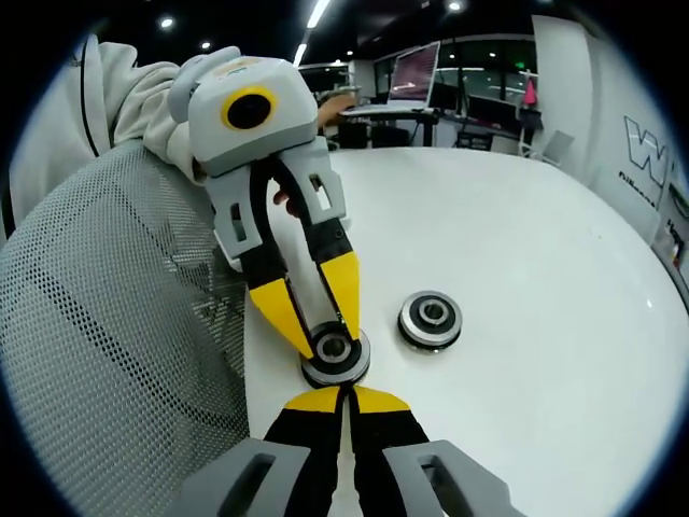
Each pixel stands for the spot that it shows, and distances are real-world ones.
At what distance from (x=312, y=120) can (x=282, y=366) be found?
0.153 metres

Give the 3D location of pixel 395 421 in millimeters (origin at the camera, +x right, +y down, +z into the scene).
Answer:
(17, 55, 69)

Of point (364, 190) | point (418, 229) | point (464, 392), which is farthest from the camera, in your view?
point (364, 190)

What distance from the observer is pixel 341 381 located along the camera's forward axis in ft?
0.379

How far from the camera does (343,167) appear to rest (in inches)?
15.49

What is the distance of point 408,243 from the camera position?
0.216m

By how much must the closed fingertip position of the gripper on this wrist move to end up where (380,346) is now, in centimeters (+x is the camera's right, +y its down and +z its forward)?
(1.8, -1.3, 1.9)

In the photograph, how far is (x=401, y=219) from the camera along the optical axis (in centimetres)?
24.7

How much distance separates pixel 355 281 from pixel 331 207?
0.146 feet

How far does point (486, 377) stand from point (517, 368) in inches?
1.08

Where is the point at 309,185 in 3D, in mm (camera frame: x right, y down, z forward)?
(-22, -51, 125)

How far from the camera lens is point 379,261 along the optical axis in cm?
20.1

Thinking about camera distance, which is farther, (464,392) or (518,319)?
(518,319)

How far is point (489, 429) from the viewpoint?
92mm

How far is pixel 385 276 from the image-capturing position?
188 millimetres

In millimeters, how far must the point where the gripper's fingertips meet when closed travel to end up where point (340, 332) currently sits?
28

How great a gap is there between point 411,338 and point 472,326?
51 millimetres

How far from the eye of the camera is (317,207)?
0.409 feet

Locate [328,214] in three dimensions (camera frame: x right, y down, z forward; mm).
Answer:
(-11, -32, 125)

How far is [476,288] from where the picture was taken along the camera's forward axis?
169 millimetres

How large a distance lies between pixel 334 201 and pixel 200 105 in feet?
0.309

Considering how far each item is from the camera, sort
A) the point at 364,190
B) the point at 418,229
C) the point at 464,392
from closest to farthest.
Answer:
the point at 464,392 → the point at 418,229 → the point at 364,190

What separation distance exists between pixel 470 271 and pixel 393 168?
0.886ft

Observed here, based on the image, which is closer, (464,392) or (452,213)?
(464,392)

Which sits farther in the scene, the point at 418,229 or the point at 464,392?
the point at 418,229

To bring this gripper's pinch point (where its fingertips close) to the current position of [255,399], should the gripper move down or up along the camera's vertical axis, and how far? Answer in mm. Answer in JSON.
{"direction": "down", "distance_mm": 20}

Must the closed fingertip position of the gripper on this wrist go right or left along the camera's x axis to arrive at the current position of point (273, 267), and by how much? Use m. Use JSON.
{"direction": "left", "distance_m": 0.044}
